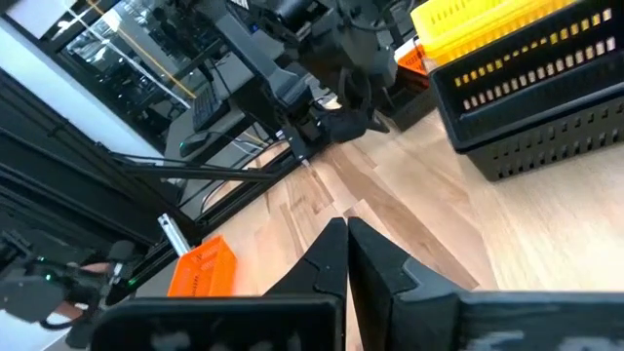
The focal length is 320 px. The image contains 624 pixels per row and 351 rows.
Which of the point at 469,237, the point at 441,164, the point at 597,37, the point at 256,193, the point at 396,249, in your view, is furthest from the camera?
the point at 256,193

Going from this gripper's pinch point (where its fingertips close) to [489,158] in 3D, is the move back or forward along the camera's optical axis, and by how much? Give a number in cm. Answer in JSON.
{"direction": "forward", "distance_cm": 11.0}

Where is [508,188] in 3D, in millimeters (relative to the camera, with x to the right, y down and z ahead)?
(143, 9, 235)

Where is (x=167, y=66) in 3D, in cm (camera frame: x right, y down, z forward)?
(-169.7, -123.1, 352.6)

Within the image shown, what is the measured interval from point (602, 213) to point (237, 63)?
122.3cm

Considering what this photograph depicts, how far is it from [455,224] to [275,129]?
721 millimetres

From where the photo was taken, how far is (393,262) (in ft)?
0.232

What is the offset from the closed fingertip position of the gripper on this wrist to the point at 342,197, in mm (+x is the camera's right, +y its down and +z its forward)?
(34, 20, 457)

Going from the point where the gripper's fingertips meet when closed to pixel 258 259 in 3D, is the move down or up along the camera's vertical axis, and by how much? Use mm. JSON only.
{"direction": "down", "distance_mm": 136}

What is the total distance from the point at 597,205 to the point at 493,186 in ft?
0.205

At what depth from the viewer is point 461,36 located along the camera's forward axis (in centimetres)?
29.2

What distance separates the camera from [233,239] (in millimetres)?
673

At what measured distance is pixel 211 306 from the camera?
3.4 centimetres

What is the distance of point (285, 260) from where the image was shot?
53.9 cm

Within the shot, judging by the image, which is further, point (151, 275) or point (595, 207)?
point (151, 275)

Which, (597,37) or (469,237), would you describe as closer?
(597,37)

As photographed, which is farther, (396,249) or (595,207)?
(595,207)

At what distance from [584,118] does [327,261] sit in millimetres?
209

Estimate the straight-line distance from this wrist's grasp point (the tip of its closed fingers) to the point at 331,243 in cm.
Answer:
2.8

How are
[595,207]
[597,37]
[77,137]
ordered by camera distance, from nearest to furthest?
1. [595,207]
2. [597,37]
3. [77,137]

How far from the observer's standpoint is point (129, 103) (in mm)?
3599

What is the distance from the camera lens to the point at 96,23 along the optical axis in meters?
3.237

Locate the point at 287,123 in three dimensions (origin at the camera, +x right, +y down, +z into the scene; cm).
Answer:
(-6.9, -11.9, 71.1)

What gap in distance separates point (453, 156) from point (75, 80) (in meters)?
3.890

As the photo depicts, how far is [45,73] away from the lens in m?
2.905

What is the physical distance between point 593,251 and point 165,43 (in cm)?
401.2

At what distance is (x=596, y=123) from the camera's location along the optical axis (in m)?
0.195
